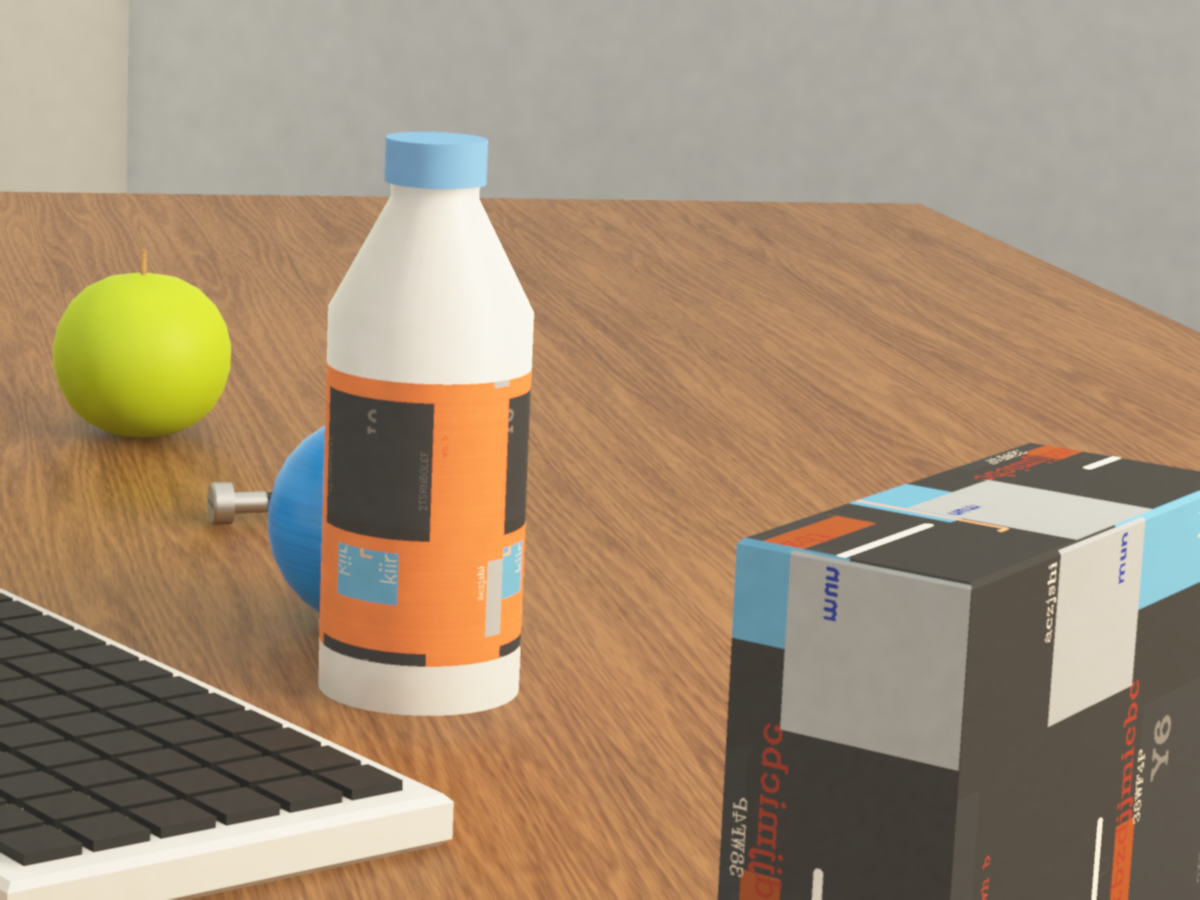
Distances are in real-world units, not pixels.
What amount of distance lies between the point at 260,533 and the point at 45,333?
15.72 inches

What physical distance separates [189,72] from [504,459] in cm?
358.8

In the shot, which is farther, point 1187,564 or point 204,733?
point 204,733

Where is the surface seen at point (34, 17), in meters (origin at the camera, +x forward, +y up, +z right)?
(4.379, 0.585, -0.765)

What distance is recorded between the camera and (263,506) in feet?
3.866

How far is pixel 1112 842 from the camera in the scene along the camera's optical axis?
477mm

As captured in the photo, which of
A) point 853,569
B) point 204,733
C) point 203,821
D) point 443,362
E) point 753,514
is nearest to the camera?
point 853,569

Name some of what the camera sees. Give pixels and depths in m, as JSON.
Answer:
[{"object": "bolt", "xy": [233, 502], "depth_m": 1.171}]

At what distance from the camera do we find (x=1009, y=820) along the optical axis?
446mm

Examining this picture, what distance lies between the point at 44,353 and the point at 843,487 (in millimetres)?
408

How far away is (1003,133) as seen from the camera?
3.689 m

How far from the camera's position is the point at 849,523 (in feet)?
1.494

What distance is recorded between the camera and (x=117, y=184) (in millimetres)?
4554

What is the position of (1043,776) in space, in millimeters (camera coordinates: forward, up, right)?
(453, -46, 62)

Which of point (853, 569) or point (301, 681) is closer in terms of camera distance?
point (853, 569)

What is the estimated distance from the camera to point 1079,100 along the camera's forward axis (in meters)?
3.623

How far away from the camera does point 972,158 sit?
371.8 cm

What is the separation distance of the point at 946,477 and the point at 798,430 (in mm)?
901
